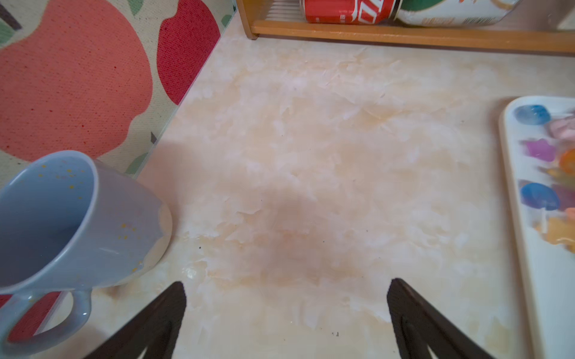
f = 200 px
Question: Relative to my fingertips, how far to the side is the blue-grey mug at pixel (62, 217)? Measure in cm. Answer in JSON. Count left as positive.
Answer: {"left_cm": 19.6}

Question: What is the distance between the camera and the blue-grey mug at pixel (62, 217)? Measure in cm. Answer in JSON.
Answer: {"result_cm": 17.8}

